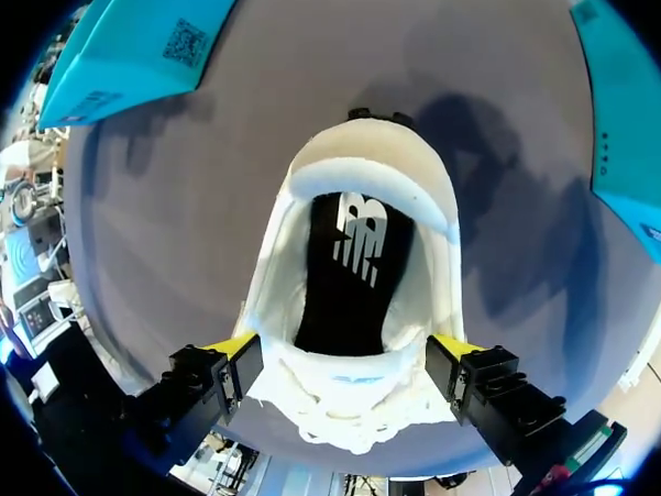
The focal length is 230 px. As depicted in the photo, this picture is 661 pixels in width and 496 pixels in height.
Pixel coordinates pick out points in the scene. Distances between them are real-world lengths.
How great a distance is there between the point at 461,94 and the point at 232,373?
22.4 cm

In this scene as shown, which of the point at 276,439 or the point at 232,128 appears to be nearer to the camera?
the point at 232,128

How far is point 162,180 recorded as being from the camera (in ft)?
0.64

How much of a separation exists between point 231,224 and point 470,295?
0.720 feet

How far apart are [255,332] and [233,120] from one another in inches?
6.67

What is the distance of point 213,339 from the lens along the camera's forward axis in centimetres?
24.5

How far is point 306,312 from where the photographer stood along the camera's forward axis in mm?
154

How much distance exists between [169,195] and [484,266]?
0.31m

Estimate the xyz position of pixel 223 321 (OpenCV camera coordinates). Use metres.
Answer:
(-0.121, 0.082, 0.232)

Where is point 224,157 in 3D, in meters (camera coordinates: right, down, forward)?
(-0.093, -0.079, 0.177)

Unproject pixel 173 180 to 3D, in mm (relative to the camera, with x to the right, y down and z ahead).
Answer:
(-165, -70, 194)

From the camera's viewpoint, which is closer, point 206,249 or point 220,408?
point 220,408

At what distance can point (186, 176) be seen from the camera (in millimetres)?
189

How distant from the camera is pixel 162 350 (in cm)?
29.3

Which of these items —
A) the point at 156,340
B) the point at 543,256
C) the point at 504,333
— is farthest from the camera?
the point at 156,340

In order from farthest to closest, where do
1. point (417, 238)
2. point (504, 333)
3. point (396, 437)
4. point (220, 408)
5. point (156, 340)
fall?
point (156, 340) > point (396, 437) > point (504, 333) > point (417, 238) > point (220, 408)

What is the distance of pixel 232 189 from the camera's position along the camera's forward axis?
7.25 inches

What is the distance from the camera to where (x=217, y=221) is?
0.643 feet

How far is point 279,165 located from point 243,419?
40.4 cm

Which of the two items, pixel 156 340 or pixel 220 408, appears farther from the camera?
pixel 156 340

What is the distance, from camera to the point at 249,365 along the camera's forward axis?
0.09 metres

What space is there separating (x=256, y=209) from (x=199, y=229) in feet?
0.23

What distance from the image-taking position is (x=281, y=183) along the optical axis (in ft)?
0.57
